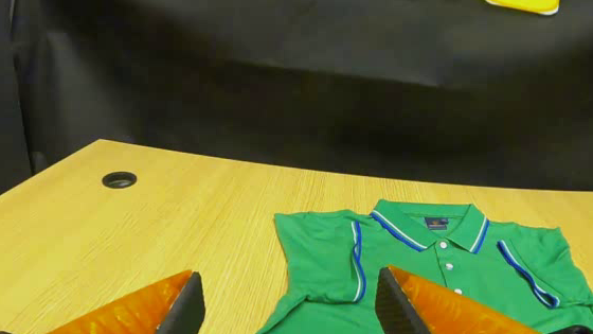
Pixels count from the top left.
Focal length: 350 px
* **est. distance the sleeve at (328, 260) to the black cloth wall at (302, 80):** 12.2 inches.
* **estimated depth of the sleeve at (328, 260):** 14.4 inches.
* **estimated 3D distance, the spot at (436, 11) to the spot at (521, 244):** 15.9 inches.
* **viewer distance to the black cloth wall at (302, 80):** 20.1 inches.
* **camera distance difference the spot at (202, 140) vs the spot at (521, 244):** 7.7 inches.
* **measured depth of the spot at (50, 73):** 21.3 inches.
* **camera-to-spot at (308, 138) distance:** 21.9 inches.
